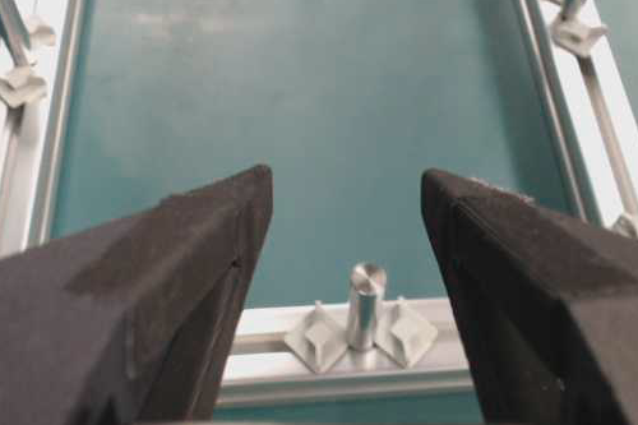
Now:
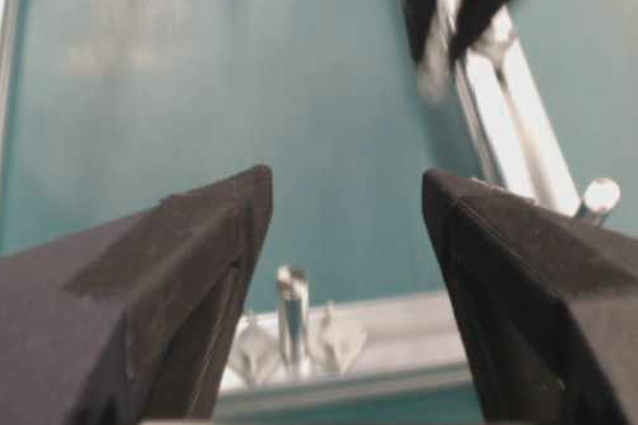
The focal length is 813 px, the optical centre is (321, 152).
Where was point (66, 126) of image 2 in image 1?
[134, 94]
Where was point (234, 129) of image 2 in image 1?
[304, 107]
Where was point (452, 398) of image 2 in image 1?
hidden
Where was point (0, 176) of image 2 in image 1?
[66, 141]
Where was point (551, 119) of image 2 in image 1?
[636, 115]
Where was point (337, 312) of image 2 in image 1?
[409, 307]
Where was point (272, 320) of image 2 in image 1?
[342, 311]
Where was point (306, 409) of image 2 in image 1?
[369, 401]
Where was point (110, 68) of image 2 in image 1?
[180, 36]
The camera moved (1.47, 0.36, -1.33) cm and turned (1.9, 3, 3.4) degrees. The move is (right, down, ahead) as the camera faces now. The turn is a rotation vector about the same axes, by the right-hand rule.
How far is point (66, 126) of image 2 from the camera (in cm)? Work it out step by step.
Same point in image 1: (134, 94)
Lens distortion: small
With the camera's turn undone = (134, 94) rotated by (-1.9, -3, -3.4) degrees = (87, 133)
Disparity in x = 87 - 66 = 21 px
Pixels from centre = 87 - 321 = -234 px
Depth = (focal length * move right - pixels from centre * move ahead) / disparity = (813 * 1.47 - (-234) * (-1.33)) / 21 = (1195.11 - 311.22) / 21 = 883.89 / 21 = 42.1 cm
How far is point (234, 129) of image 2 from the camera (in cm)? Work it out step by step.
Same point in image 1: (304, 107)
Lens distortion: small
With the camera's turn undone = (304, 107) rotated by (-1.9, -3, -3.4) degrees = (260, 136)
Disparity in x = 260 - 234 = 26 px
Pixels from centre = 260 - 321 = -61 px
Depth = (focal length * move right - pixels from centre * move ahead) / disparity = (813 * 1.47 - (-61) * (-1.33)) / 26 = (1195.11 - 81.13) / 26 = 1113.98 / 26 = 42.8 cm
